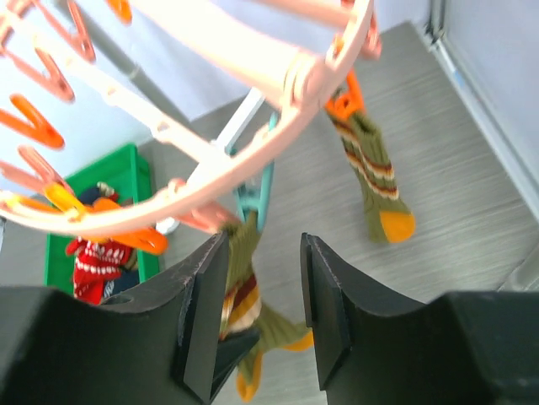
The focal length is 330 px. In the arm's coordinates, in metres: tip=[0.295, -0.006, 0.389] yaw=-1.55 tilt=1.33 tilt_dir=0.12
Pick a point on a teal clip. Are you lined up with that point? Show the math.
Teal clip: pixel (251, 198)
Going straight down, the gripper lands at: (370, 319)
Offset right in the image ≈ -0.023 m
Offset up in the image ≈ 0.039 m
Image right, in the arm's axes = (cos(yaw), sin(yaw)) = (cos(-1.55), sin(-1.55)) = (0.021, -1.000)
Image up, in the arm's axes = (-sin(yaw), cos(yaw)) = (1.000, 0.021)
Move = offset right × image right + offset up × image up = -0.023 × (0.021, -1.000) + 0.039 × (1.000, 0.021) = (0.039, 0.024) m
Target = tip + move = (0.295, -0.006) + (0.039, 0.024) = (0.334, 0.018) m
Distance to move = √(0.039² + 0.024²) = 0.046 m
Lined up (within 0.02 m)? 0.046 ≥ 0.02, so no
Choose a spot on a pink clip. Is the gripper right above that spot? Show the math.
Pink clip: pixel (36, 183)
Going straight down, the gripper lands at: (370, 319)
Offset right in the image ≈ -0.192 m
Offset up in the image ≈ 0.071 m
Image right, in the arm's axes = (cos(yaw), sin(yaw)) = (cos(-1.55), sin(-1.55)) = (0.021, -1.000)
Image up, in the arm's axes = (-sin(yaw), cos(yaw)) = (1.000, 0.021)
Move = offset right × image right + offset up × image up = -0.192 × (0.021, -1.000) + 0.071 × (1.000, 0.021) = (0.067, 0.193) m
Target = tip + move = (0.295, -0.006) + (0.067, 0.193) = (0.362, 0.187) m
Distance to move = √(0.067² + 0.193²) = 0.204 m
Lined up (within 0.02 m)? 0.204 ≥ 0.02, so no
